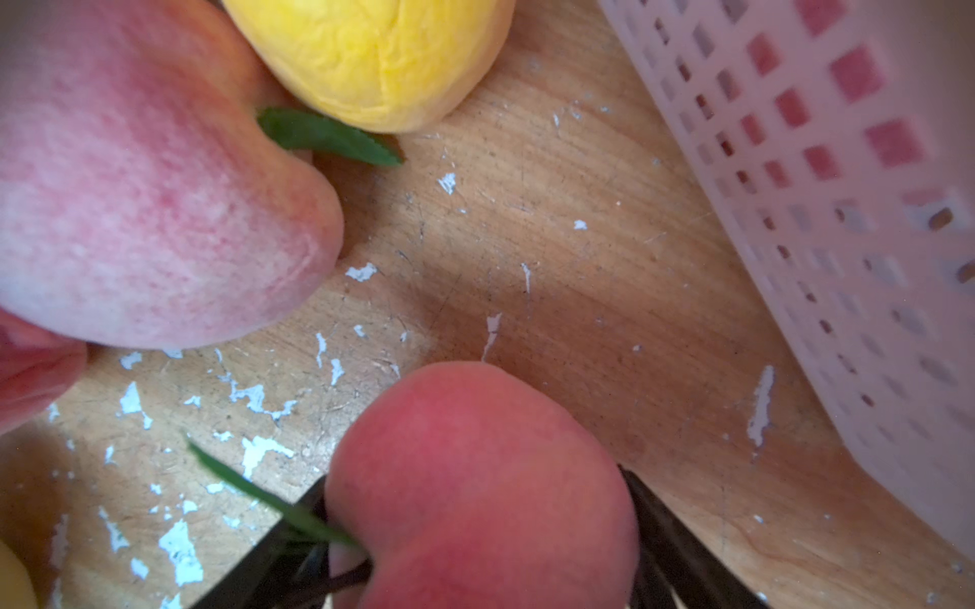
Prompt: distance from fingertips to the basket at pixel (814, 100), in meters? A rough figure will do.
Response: Approx. 0.11 meters

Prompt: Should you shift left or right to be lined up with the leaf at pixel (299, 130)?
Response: Left

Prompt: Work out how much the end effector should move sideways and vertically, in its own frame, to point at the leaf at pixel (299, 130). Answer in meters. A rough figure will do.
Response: Left by 0.05 meters, then up by 0.08 meters

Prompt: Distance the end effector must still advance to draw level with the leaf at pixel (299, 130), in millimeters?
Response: Approx. 38 millimeters

